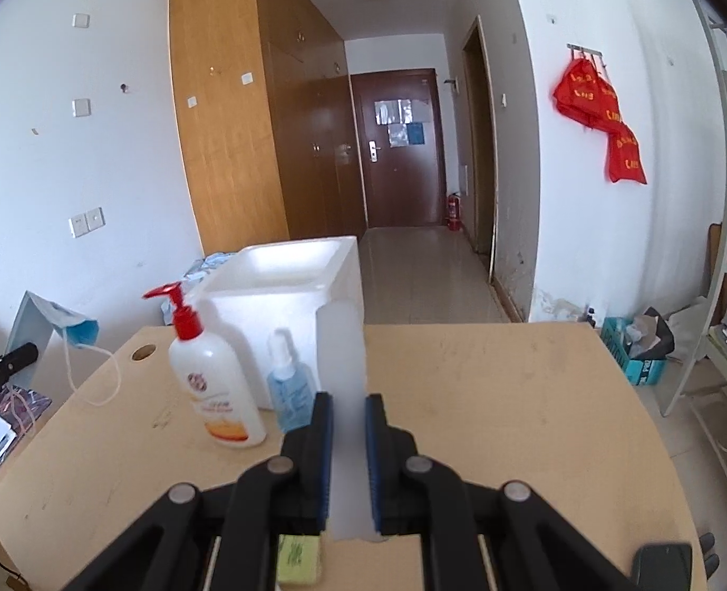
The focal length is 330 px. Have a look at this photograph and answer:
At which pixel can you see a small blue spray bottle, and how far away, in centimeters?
[289,383], 29.7 centimeters

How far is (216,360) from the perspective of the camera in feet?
0.888

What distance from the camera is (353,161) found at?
11.320 feet

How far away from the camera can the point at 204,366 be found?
0.269 m

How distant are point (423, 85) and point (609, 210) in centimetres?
292.7

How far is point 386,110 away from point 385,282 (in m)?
2.312

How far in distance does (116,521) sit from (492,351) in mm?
538

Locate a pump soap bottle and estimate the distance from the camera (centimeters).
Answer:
(215, 383), 27.7 centimeters

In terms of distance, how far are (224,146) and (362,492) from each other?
5.922 ft

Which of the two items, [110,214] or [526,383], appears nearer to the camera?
[526,383]

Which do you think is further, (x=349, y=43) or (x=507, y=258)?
(x=349, y=43)

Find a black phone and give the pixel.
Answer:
[664, 567]

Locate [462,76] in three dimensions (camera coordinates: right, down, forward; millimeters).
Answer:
(951, -2095, 2454)

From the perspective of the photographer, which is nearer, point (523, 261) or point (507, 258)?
point (523, 261)

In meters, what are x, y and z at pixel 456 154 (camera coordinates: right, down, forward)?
(1.133, -1.726, 3.563)

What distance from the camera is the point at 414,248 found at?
325.6 cm

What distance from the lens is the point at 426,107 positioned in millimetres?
3359

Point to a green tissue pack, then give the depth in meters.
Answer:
(300, 556), 0.188 meters

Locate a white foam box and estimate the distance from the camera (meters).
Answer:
(294, 272), 0.462 meters

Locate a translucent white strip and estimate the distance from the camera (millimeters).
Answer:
(342, 351), 135 millimeters

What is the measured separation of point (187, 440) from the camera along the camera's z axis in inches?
13.03

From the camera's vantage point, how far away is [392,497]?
67 millimetres

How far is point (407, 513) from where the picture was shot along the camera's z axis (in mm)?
63
